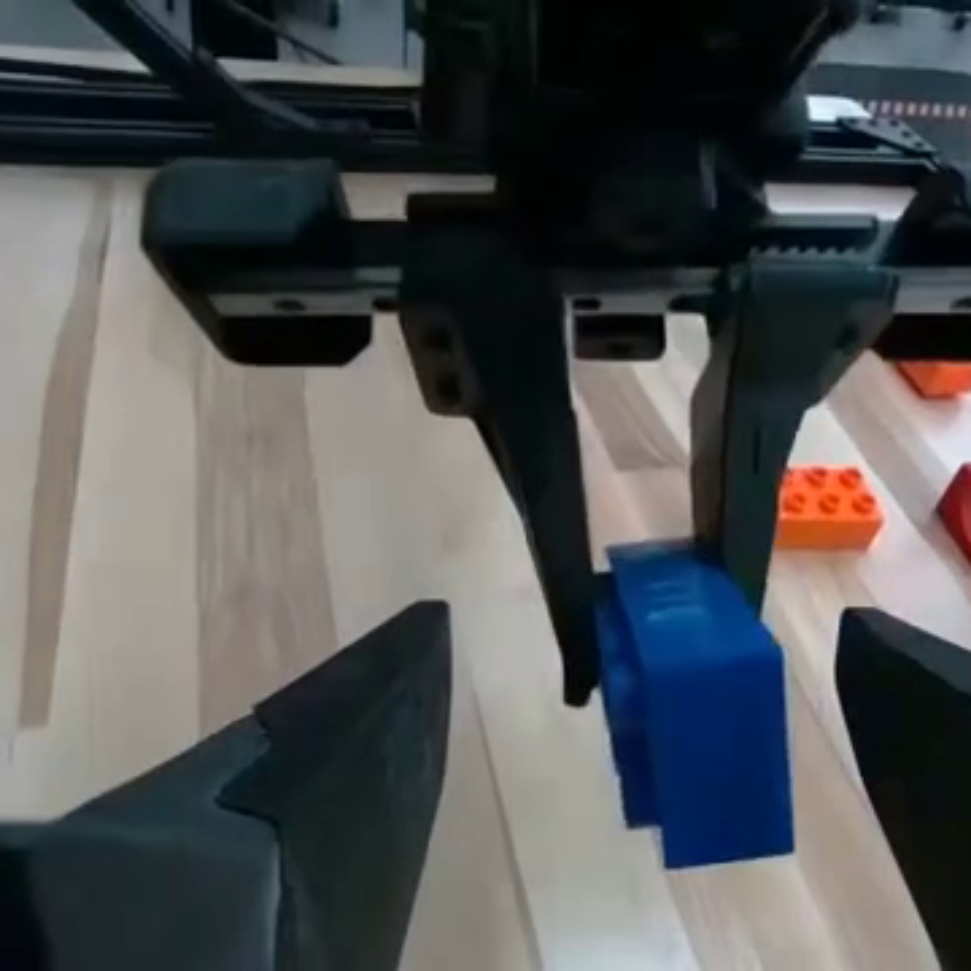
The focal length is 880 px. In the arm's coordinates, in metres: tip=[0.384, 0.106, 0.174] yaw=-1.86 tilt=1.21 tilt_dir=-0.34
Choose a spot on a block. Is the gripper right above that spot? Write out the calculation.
Block: at (699, 708)
Going straight down, the gripper lands at: (632, 716)
Gap right in the image ≈ 0.010 m
Gap up in the image ≈ 0.002 m
Image right, in the arm's axes = (cos(yaw), sin(yaw)) = (cos(-1.86), sin(-1.86)) = (-0.285, -0.958)
Image up, in the arm's axes = (-sin(yaw), cos(yaw)) = (0.958, -0.285)
Move = gap right × image right + gap up × image up = 0.010 × (-0.285, -0.958) + 0.002 × (0.958, -0.285) = (-0.001, -0.010) m
Target = tip + move = (0.384, 0.106) + (-0.001, -0.010) = (0.383, 0.096) m
Length of the move = √((-0.001)² + (-0.010)²) = 0.010 m
Lined up (within 0.02 m)? 0.010 < 0.02, so yes
